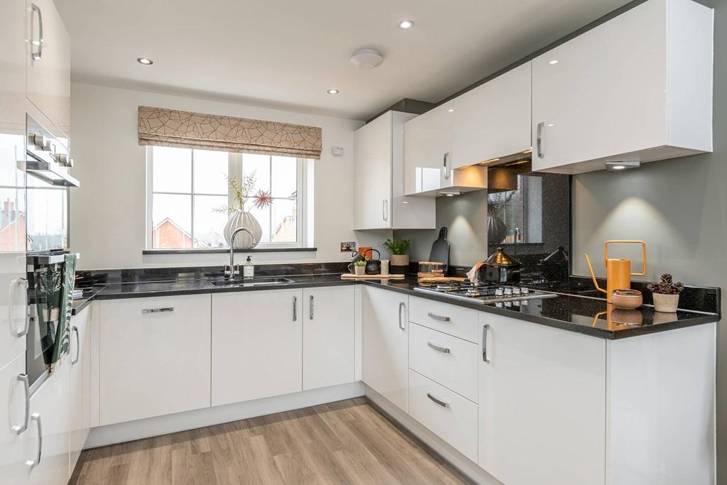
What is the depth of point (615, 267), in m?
1.90
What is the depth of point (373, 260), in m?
3.41
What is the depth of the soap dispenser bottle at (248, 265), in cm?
323.4
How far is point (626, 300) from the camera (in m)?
1.77
